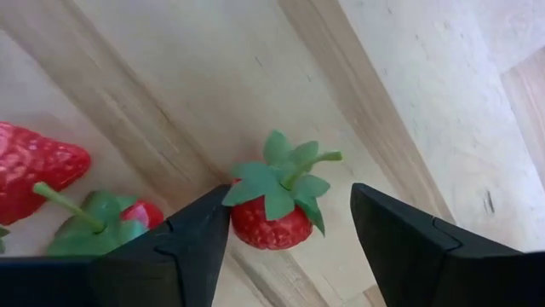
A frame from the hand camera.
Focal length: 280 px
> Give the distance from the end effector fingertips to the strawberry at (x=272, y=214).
14 mm
